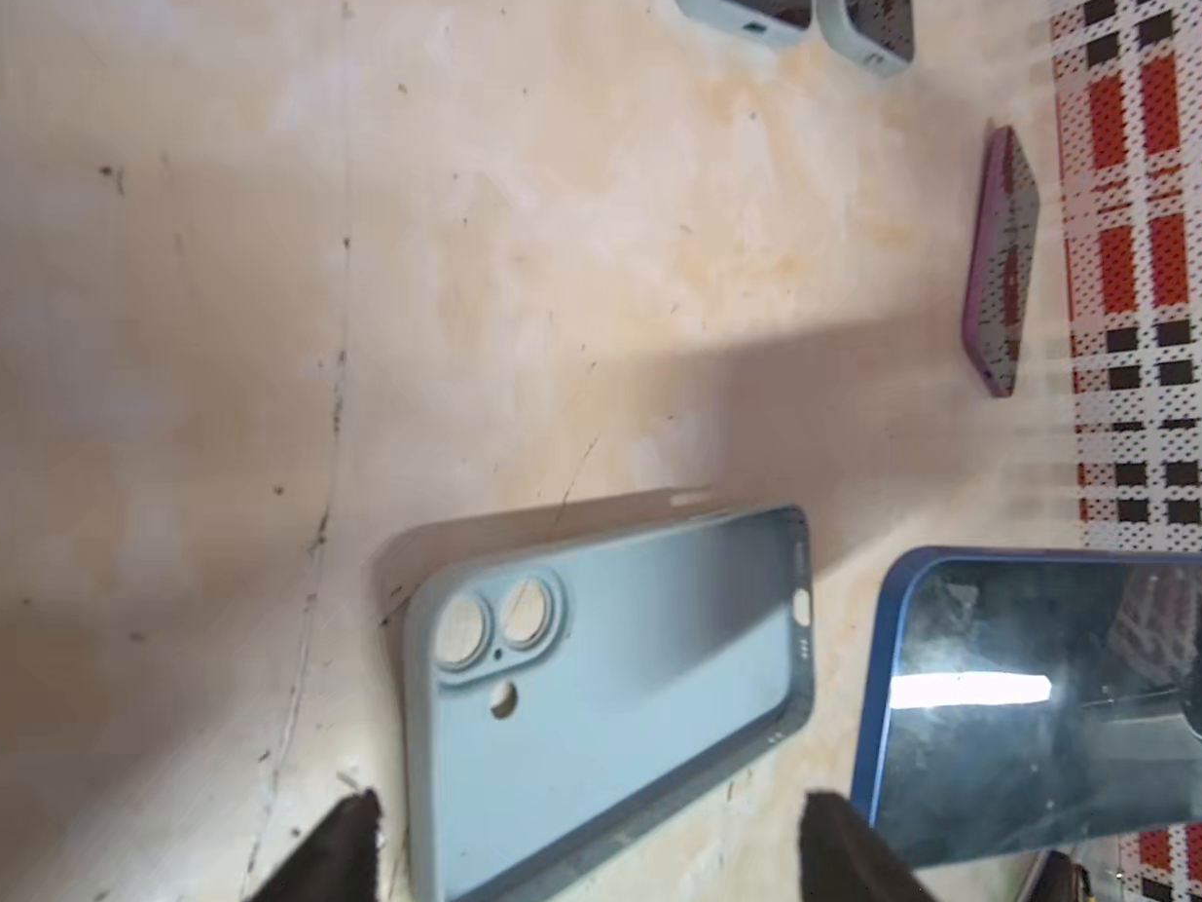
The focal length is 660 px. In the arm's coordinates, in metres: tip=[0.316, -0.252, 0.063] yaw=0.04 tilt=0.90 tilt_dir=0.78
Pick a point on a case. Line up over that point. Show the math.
Case: at (613, 692)
Going straight down, the gripper lands at: (411, 751)
Error right in the picture ~ 0.060 m
Error up in the picture ~ 0.001 m
Picture right, in the arm's axes = (cos(yaw), sin(yaw)) = (cos(0.04), sin(0.04)) = (0.999, 0.040)
Picture up, in the arm's axes = (-sin(yaw), cos(yaw)) = (-0.040, 0.999)
Move = error right * picture right + error up * picture up = 0.060 * (0.999, 0.040) + 0.001 * (-0.040, 0.999) = (0.060, 0.003) m
Goal = tip + move = (0.316, -0.252) + (0.060, 0.003) = (0.376, -0.249) m
Distance to move = sqrt(0.060**2 + 0.003**2) = 0.060 m
Already lined up (within 0.02 m)? 0.060 >= 0.02, so no
